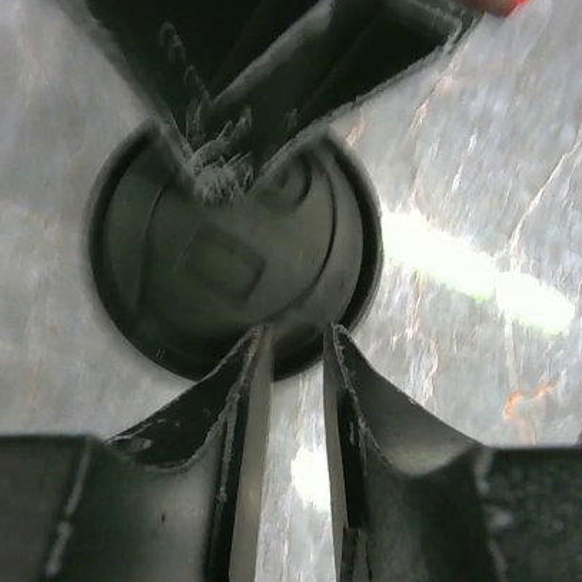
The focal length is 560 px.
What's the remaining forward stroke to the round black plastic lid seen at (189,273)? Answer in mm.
16 millimetres
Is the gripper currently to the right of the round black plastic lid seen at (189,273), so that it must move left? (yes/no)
yes
